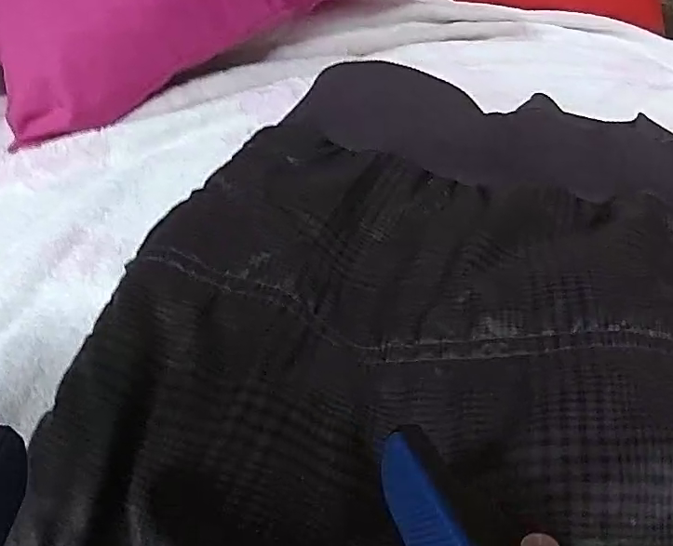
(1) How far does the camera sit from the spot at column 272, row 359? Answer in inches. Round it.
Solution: It's 6 in away.
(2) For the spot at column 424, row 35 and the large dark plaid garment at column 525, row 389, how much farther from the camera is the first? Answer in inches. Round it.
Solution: The gap is 13 in.
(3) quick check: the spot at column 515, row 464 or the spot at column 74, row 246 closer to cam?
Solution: I'd say the spot at column 515, row 464.
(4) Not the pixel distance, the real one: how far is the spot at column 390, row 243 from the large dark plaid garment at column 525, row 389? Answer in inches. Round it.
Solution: ~3 in
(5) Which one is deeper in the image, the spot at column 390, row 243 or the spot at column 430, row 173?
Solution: The spot at column 430, row 173 is further away.
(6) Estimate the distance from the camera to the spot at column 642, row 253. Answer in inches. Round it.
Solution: I'd estimate 7 in.
